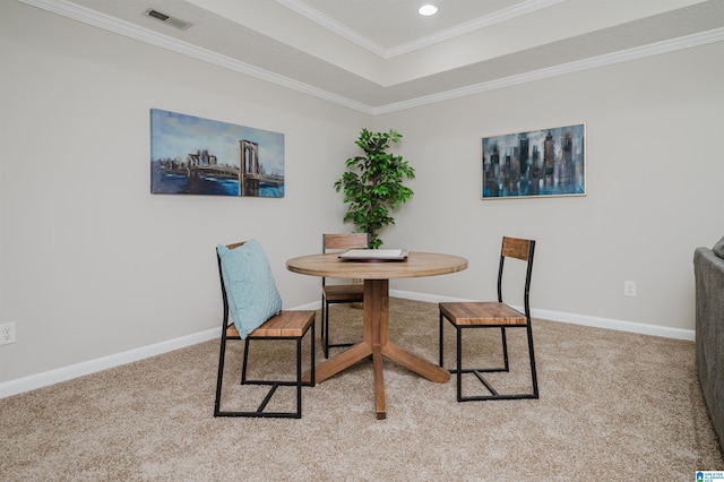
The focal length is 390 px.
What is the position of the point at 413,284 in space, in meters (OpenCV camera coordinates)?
(0.58, 0.49, 4.46)

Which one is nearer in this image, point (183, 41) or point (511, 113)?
point (183, 41)

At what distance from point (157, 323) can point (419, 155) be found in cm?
299

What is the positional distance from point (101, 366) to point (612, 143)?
406 cm

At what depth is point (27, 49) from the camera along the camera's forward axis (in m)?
2.18

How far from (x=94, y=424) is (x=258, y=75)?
110 inches

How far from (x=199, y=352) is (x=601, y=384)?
2.52m

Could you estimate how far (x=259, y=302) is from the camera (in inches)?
73.8

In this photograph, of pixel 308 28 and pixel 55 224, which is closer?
pixel 55 224

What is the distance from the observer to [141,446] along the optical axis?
161cm

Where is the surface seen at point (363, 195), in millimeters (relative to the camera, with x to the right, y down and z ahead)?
(18, -475, 4074)

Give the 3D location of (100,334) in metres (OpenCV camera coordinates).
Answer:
(-1.66, 0.59, 2.50)

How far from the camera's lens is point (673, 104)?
2930 mm

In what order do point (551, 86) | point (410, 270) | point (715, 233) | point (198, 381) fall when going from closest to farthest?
point (410, 270) → point (198, 381) → point (715, 233) → point (551, 86)

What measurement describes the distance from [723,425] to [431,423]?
3.37 ft

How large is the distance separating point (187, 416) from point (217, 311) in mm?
1396

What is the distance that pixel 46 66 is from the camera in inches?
88.6

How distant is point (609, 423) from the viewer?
5.69ft

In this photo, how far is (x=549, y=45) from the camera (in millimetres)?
2951

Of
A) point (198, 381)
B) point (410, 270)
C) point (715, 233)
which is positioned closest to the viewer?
point (410, 270)

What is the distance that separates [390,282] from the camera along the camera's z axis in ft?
15.3

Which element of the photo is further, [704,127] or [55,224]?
[704,127]

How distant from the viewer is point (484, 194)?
384 cm
